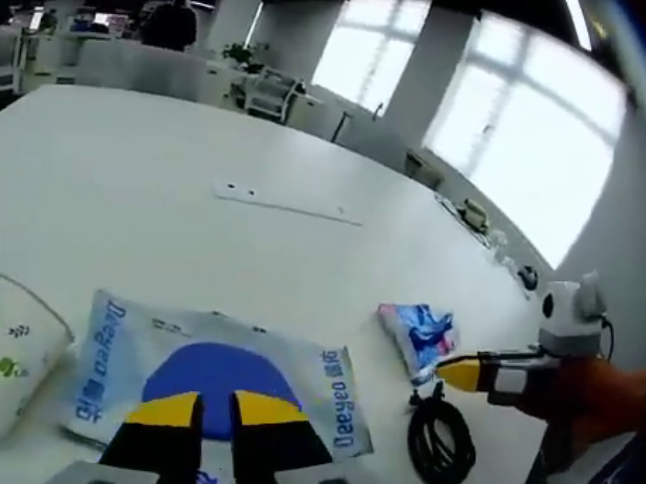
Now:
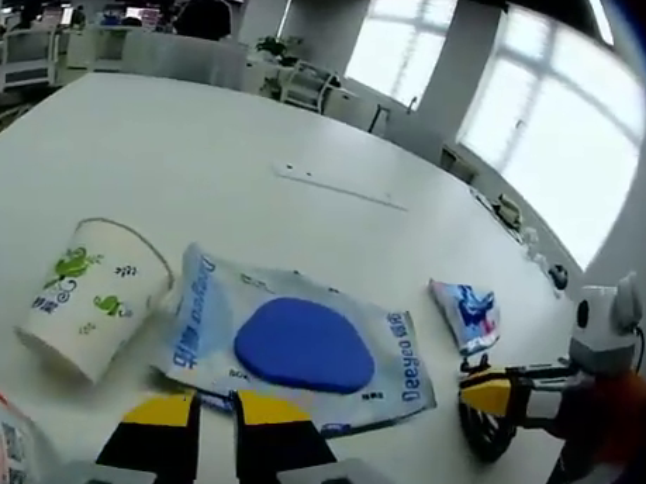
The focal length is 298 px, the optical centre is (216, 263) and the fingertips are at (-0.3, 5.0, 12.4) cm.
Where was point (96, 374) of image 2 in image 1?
[3, 429]
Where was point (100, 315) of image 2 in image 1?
out of view
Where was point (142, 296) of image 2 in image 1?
[37, 354]
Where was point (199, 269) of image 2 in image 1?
[105, 316]
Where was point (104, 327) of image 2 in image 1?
[1, 387]
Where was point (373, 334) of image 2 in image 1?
[302, 376]
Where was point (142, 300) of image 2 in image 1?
[38, 358]
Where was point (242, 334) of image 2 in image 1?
[151, 383]
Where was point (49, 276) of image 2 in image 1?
out of view
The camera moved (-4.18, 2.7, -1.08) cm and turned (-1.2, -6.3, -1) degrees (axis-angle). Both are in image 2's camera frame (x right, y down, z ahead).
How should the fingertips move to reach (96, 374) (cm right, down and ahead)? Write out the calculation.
Same point in image 1: (3, 429)
Lens distortion: too large to triangulate
Depth by eye ~ 13.1 cm
Right of the camera ~ -5.9 cm
Down from the camera ~ 5.5 cm
Offset = (right, down, depth) - fingertips = (-5.9, 5.5, 13.1) - (-0.3, 5.0, 12.4) = (-5.6, 0.5, 0.7) cm
Between the fingers? no
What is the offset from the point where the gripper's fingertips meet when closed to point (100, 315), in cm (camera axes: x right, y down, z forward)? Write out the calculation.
Same point in image 1: out of view, so can't triangulate
Depth by eye ~ 13.4 cm
Right of the camera ~ -5.6 cm
Down from the camera ~ 2.5 cm
Offset = (right, down, depth) - fingertips = (-5.6, 2.5, 13.4) - (-0.3, 5.0, 12.4) = (-5.3, -2.5, 1.0) cm
Between the fingers? no
